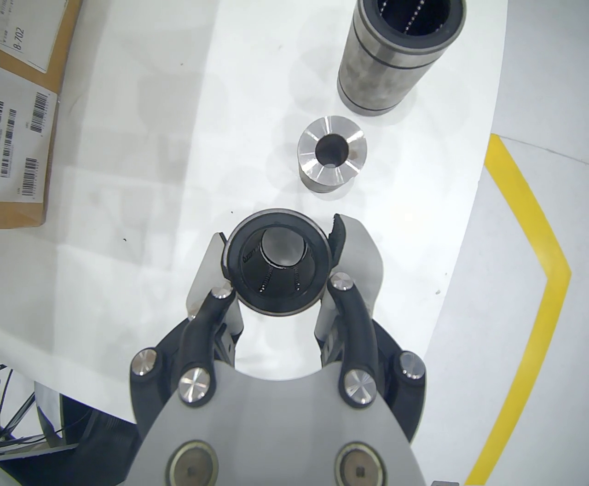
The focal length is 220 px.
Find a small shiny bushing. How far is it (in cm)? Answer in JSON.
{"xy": [331, 154], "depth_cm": 12.3}
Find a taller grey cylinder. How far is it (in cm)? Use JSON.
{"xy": [392, 64], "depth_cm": 10.3}
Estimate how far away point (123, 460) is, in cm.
47.2
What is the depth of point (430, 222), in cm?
16.3
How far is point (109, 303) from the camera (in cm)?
19.9
